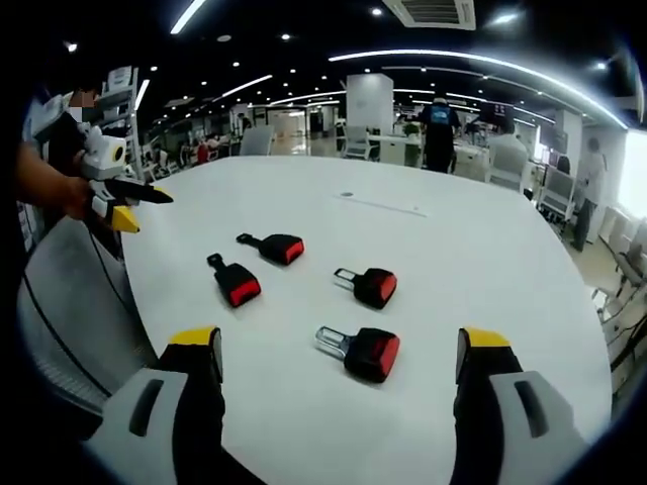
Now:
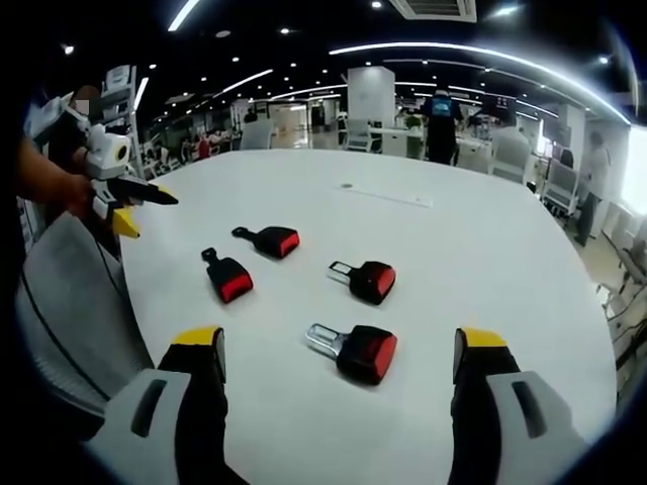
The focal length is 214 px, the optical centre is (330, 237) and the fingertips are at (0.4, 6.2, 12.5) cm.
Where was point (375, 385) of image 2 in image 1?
[380, 383]
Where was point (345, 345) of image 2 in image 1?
[351, 346]
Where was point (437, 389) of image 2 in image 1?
[438, 389]
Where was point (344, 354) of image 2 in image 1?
[351, 354]
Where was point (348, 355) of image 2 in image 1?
[356, 356]
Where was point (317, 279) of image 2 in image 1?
[322, 285]
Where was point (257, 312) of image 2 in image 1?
[265, 316]
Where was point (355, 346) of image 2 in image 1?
[361, 347]
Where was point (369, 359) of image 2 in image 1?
[375, 359]
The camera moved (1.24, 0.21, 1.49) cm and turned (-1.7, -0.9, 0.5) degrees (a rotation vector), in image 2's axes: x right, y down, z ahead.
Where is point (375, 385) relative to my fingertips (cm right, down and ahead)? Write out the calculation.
Match in image 1: (380, 383)
Lens distortion: too large to triangulate
Estimated depth ≈ 16.8 cm
Right of the camera ≈ 4.4 cm
Down from the camera ≈ 14.3 cm
From the fingertips = (right, down, depth) - fingertips = (4.4, 14.3, 16.8) - (0.4, 6.2, 12.5) = (4.0, 8.1, 4.3) cm
Between the fingers? no
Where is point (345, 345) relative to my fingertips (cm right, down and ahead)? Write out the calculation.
Match in image 1: (351, 346)
Lens distortion: too large to triangulate
Estimated depth ≈ 18.9 cm
Right of the camera ≈ 1.4 cm
Down from the camera ≈ 10.4 cm
From the fingertips = (right, down, depth) - fingertips = (1.4, 10.4, 18.9) - (0.4, 6.2, 12.5) = (1.0, 4.2, 6.4) cm
Between the fingers? no
